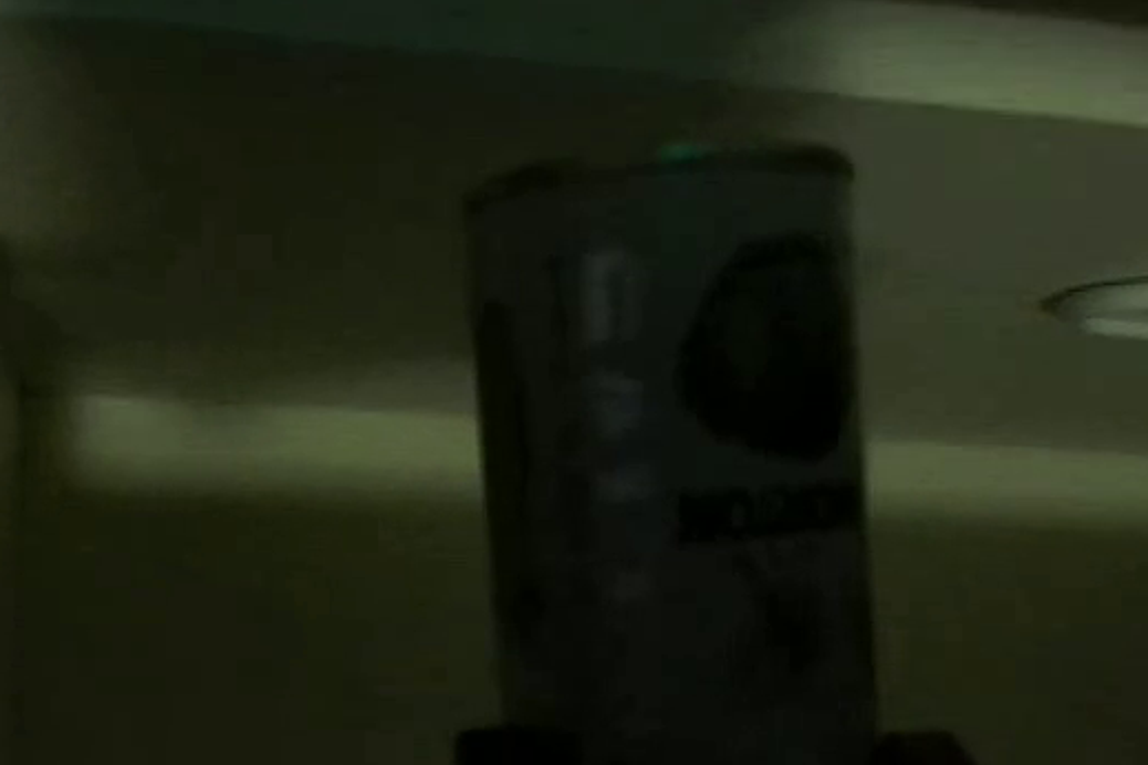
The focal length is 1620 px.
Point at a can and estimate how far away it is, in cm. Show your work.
Pixel: (664, 304)
Edge pixels: (495, 622), (868, 604)
Apparent size = √((868 - 495)² + (622 - 604)²) = 373 px
True size ≈ 3.7 cm
Distance = focal length × true size / apparent size = 1620 × 3.7 / 373 = 16.1 cm
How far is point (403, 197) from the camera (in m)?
0.274
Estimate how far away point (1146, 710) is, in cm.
64.2
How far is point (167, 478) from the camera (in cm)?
56.8
